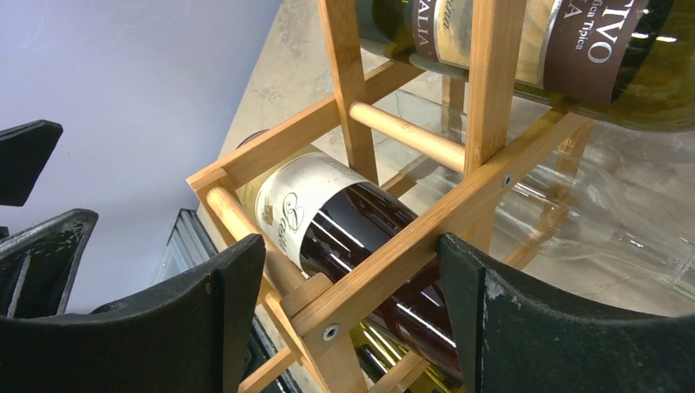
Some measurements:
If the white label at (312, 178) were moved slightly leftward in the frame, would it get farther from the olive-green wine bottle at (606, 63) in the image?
Yes
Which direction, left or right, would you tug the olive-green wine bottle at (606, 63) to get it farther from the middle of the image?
Right
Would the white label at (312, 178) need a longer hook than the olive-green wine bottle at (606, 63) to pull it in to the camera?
Yes
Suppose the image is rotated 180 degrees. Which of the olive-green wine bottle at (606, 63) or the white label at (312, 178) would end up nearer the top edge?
The white label
